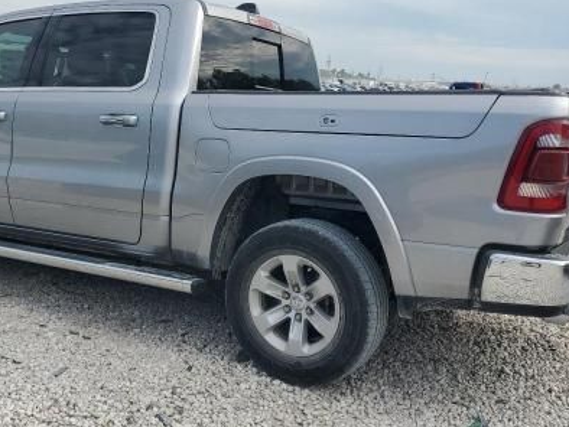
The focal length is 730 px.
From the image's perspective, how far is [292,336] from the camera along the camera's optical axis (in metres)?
3.57

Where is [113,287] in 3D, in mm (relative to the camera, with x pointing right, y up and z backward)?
(-1167, -507, -4934)

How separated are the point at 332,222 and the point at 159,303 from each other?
1486mm

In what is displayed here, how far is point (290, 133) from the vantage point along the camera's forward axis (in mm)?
3516

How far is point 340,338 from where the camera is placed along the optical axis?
340cm

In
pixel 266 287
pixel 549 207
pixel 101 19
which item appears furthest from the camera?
pixel 101 19

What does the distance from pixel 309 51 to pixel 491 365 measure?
8.33ft

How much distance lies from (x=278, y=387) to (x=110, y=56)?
212 centimetres

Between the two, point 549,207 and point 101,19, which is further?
point 101,19

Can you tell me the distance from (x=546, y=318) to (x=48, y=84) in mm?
3080

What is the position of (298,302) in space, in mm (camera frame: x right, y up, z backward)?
(63, -426, -3553)

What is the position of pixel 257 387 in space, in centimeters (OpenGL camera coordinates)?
(-13, -84, -357)

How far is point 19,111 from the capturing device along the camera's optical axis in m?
4.39

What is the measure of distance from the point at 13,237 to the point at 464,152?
292 cm

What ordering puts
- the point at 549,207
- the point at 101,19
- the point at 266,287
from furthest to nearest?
the point at 101,19 → the point at 266,287 → the point at 549,207

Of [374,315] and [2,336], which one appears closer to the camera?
[374,315]

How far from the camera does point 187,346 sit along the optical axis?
4.02 m

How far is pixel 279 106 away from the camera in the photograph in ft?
11.7

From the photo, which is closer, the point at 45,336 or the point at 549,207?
the point at 549,207

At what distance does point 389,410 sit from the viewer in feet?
11.3

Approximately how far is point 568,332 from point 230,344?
2086mm

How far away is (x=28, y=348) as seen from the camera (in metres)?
3.85

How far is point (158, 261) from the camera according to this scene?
13.3 feet
